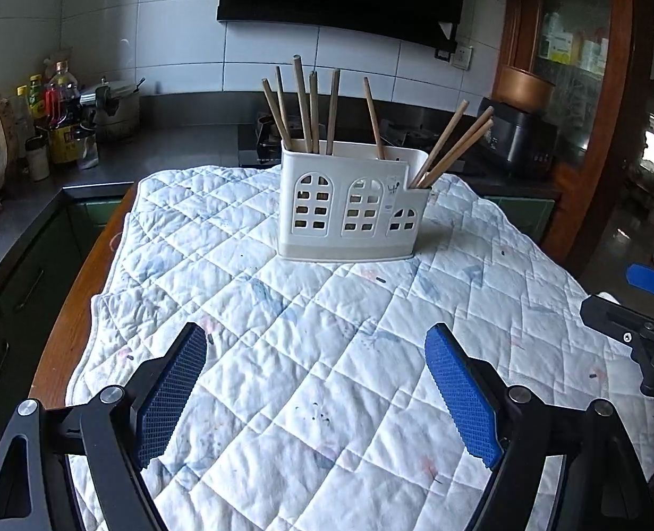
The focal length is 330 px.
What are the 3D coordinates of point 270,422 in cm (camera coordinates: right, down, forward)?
(-4.5, 13.0, 24.6)

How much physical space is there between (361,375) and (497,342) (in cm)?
17.5

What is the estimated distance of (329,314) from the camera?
356 millimetres

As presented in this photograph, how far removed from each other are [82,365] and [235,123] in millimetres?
1029

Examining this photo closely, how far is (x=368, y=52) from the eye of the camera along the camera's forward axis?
1041 millimetres

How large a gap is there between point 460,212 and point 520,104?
0.671m

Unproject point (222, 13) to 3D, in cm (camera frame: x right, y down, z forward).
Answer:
(-33.4, -80.6, 78.3)

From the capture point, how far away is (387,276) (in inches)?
16.61

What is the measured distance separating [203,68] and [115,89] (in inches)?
13.51

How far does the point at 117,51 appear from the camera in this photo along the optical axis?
78.9cm

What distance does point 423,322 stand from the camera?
14.25 inches

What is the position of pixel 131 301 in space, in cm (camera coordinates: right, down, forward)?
(-21.3, 4.3, 31.2)

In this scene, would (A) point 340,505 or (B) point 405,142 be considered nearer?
(A) point 340,505

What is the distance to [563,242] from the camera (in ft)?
3.385

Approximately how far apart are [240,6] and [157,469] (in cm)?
116.6

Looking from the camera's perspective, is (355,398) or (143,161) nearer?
(355,398)

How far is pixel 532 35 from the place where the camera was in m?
0.942

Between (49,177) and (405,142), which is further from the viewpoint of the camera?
(405,142)

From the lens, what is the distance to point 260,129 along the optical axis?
848 mm

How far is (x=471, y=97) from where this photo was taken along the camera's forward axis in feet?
4.082

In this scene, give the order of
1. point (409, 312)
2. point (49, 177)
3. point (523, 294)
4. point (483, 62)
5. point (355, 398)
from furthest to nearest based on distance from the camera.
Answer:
1. point (483, 62)
2. point (49, 177)
3. point (523, 294)
4. point (409, 312)
5. point (355, 398)

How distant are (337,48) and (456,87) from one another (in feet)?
1.852

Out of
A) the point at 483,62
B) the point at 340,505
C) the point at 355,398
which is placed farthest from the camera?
the point at 483,62
